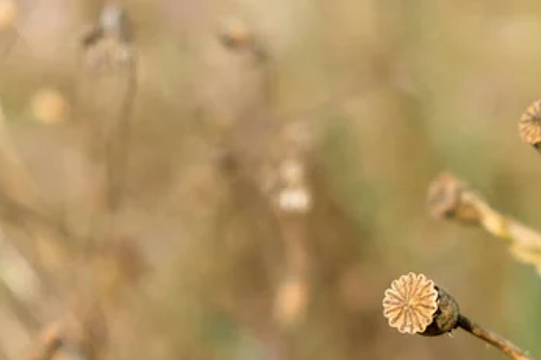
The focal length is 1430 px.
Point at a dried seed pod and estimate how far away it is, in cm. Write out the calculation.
Location: (419, 307)
Edges: (385, 293), (458, 321)
Size in the image = √((458 - 385)² + (321 - 293)²) = 78 px
True size ≈ 1.1 cm
Distance from the camera = focal length · true size / size in the image = 1430 · 1.1 / 78 = 20.2 cm
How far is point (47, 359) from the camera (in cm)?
26.5
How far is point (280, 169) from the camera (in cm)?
29.3
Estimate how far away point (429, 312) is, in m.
0.20
